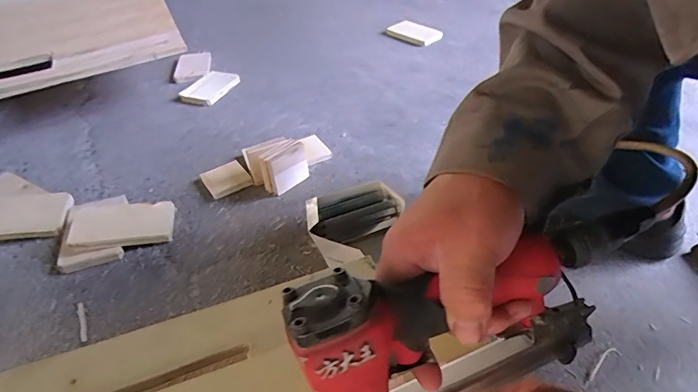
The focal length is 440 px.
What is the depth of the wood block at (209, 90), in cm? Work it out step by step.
Endpoints: (188, 103), (233, 73)
Actual size: about 13.1 cm
Apparent size = sqrt((233 - 188)^2 + (103 - 73)^2) = 54 px
Depth = focal length * actual size / apparent size = 440 * 13.1 / 54 = 106.7 cm
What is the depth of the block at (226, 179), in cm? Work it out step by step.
Endpoints: (206, 188), (246, 171)
Actual size: about 8.1 cm
Apparent size = sqrt((246 - 206)^2 + (188 - 171)^2) = 43 px
Depth = focal length * actual size / apparent size = 440 * 8.1 / 43 = 82.9 cm
